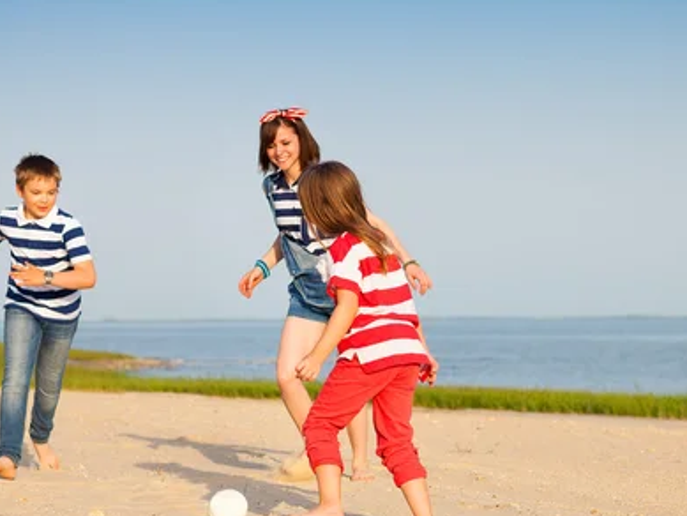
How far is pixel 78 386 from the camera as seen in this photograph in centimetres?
1854

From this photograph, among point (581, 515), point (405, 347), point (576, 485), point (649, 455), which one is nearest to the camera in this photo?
point (405, 347)

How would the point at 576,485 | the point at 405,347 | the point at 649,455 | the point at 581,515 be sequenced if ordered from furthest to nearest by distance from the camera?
the point at 649,455 → the point at 576,485 → the point at 581,515 → the point at 405,347

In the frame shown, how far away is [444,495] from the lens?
678cm

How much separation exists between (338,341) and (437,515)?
1425mm

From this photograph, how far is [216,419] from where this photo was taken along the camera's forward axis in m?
11.7

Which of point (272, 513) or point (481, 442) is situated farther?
point (481, 442)

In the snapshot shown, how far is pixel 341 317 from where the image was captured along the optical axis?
5.11 m

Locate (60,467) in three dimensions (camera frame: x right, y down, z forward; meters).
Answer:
(-1.98, 1.47, 7.77)

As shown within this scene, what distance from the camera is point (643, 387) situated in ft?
101

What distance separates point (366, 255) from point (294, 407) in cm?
166

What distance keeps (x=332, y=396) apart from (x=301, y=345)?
145 centimetres

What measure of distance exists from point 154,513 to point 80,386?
13.3 meters

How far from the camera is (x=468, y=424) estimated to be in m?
11.4

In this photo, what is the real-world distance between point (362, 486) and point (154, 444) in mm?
3159

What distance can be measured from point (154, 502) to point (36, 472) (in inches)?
62.0

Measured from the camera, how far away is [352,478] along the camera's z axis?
7274 millimetres

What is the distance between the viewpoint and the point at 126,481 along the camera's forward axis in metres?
6.83

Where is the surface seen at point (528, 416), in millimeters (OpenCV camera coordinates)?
(2201, 1876, 13026)

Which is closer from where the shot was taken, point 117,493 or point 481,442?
point 117,493

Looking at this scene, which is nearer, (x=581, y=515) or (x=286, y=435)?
(x=581, y=515)

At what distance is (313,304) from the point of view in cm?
679

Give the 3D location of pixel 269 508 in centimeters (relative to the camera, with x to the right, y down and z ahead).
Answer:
(-42, 141, 622)
